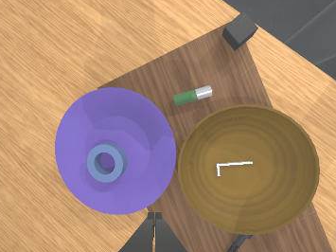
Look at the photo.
**Which has the larger distance to the camera, the cube near (240,30) or the plate near (126,130)? Answer in a sentence.**
When the cube near (240,30) and the plate near (126,130) are compared by camera distance, the farther is the plate.

**Find the depth of the bolt near (236,245). Answer in a sentence.**
The range from the camera to the bolt near (236,245) is 27.2 cm.

**What depth would a depth sensor at the camera report for the battery near (192,95)? Answer in a sentence.**
In this image, the depth of the battery near (192,95) is roughly 26.9 cm.

**How far from the camera would you say the hex key near (230,164) is? Answer in a sentence.**
The photo places the hex key near (230,164) at a depth of 27.3 cm.

**Depth reading at the surface at (140,138)? Answer in a sentence.**
The estimated depth of the surface at (140,138) from the camera is 29.1 cm.

**What distance separates the surface at (95,59) from the camera? Answer in a sentence.**
The surface at (95,59) lies at roughly 30.2 cm from the camera.

**Along the viewing direction, how far away is the bowl near (255,184)? Answer in a sentence.**
The z-distance from the camera to the bowl near (255,184) is 27.4 cm.

